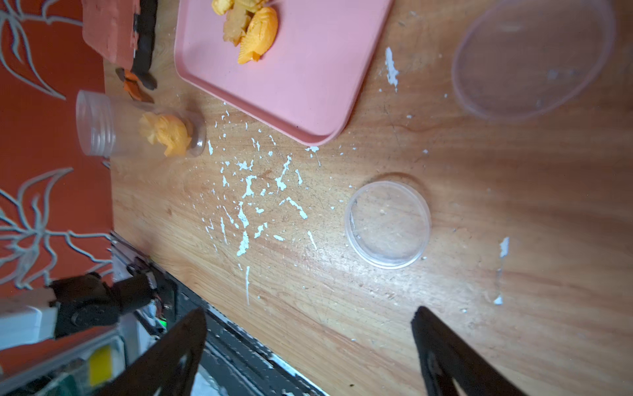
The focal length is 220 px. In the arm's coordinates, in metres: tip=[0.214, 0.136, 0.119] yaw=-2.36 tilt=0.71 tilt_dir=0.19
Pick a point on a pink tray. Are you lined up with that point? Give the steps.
Pink tray: pixel (297, 89)
Where the gripper would land if it went straight down: (386, 249)
Gap right in the picture ≈ -0.091 m
Gap up in the picture ≈ 0.134 m
Picture right, in the arm's axes = (cos(yaw), sin(yaw)) = (cos(-2.36), sin(-2.36)) = (-0.710, -0.704)
Picture up, in the arm's axes = (-sin(yaw), cos(yaw)) = (0.704, -0.710)
Move = gap right × picture right + gap up × picture up = -0.091 × (-0.710, -0.704) + 0.134 × (0.704, -0.710) = (0.159, -0.031) m
Goal = tip + move = (0.214, 0.136) + (0.159, -0.031) = (0.373, 0.105) m
Distance to move = √(0.159² + (-0.031)²) = 0.162 m
Lined up (within 0.02 m)? 0.162 ≥ 0.02, so no
